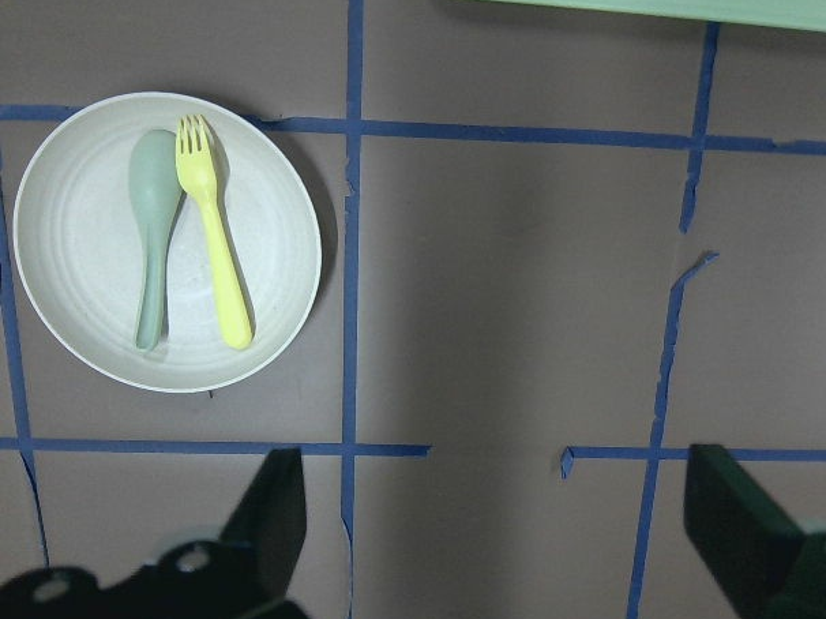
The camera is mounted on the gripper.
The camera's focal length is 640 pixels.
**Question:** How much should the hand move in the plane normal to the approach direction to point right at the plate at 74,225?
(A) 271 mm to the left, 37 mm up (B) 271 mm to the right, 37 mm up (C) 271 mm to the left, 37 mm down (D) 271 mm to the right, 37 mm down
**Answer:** (A) 271 mm to the left, 37 mm up

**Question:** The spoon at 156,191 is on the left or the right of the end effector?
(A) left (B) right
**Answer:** (A) left

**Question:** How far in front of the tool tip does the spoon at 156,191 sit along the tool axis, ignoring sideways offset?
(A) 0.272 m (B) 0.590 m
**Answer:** (A) 0.272 m

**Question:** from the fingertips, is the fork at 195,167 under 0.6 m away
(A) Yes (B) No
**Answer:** (A) Yes

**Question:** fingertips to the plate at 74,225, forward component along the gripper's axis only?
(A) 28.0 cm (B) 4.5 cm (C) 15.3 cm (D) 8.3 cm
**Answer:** (A) 28.0 cm

